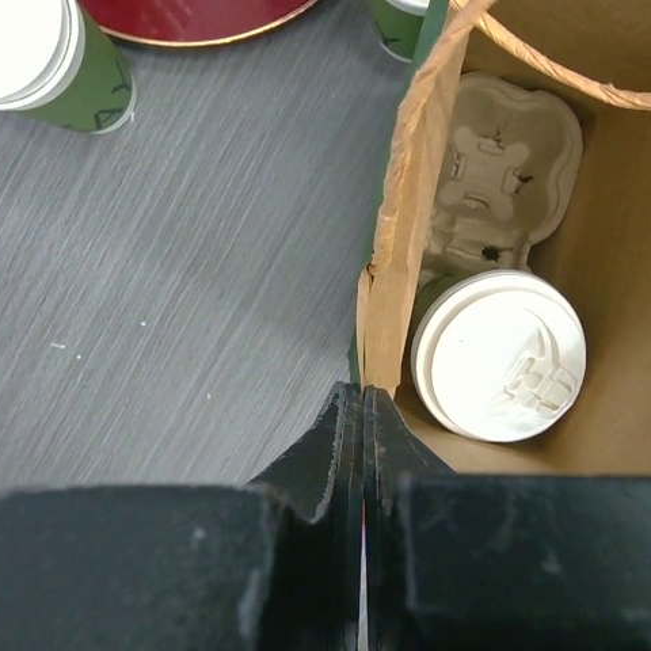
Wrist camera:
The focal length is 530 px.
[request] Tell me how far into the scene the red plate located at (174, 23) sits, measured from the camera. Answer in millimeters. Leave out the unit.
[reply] 369
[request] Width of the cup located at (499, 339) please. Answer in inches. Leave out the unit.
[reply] 3.3
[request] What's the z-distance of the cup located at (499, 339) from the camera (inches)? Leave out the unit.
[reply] 10.1
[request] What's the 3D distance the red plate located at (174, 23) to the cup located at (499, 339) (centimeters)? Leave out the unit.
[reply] 31.7
